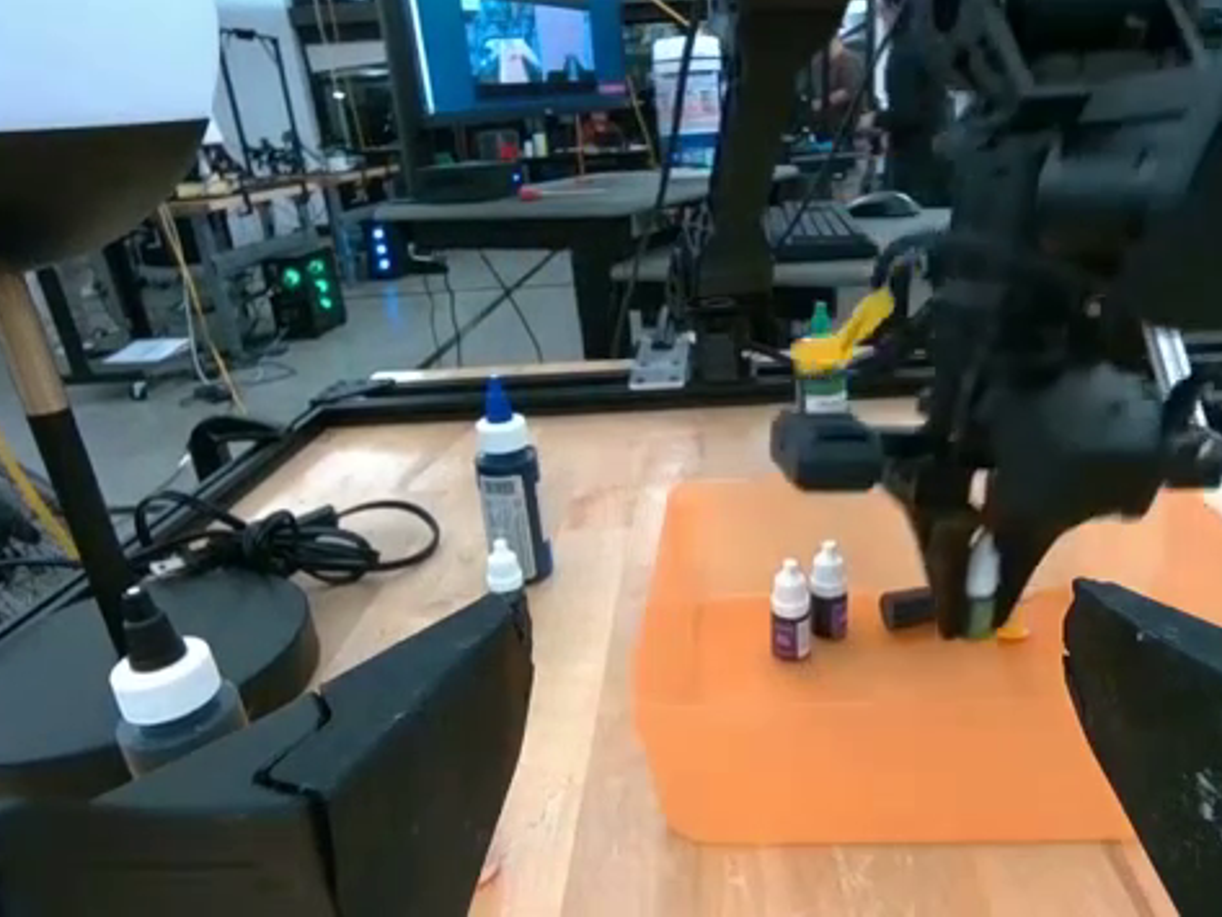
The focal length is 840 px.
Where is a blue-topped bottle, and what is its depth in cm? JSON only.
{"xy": [510, 468], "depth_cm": 45.1}
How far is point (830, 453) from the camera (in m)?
0.314
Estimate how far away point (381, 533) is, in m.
0.538
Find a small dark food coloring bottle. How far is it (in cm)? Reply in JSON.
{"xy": [825, 566], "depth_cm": 40.7}
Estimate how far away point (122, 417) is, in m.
3.148
